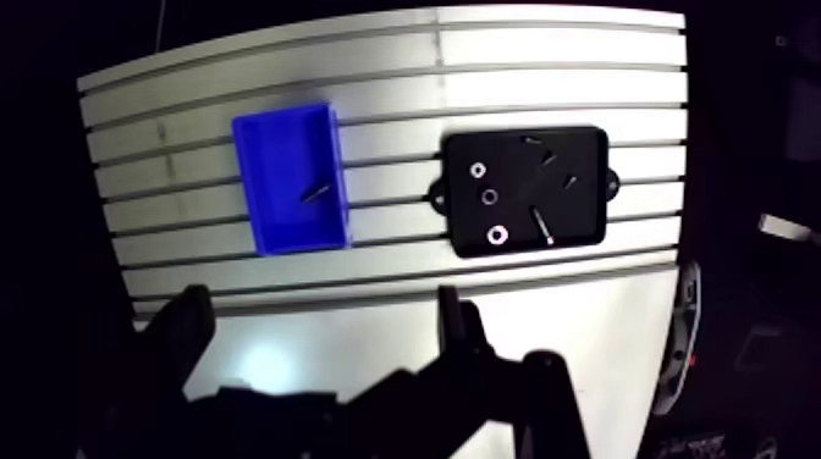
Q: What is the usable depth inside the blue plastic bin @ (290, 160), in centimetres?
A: 7
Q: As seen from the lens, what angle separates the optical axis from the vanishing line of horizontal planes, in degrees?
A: 72
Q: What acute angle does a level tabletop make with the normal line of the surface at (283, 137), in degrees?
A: 88
